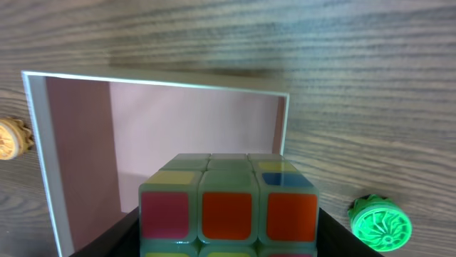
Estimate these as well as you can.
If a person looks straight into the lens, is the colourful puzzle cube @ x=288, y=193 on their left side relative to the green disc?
No
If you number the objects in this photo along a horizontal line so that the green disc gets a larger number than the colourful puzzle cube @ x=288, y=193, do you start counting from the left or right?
Left
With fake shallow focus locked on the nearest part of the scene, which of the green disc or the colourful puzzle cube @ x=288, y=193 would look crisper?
The colourful puzzle cube
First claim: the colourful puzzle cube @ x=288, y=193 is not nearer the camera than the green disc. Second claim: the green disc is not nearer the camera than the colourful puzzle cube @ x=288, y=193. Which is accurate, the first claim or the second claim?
The second claim
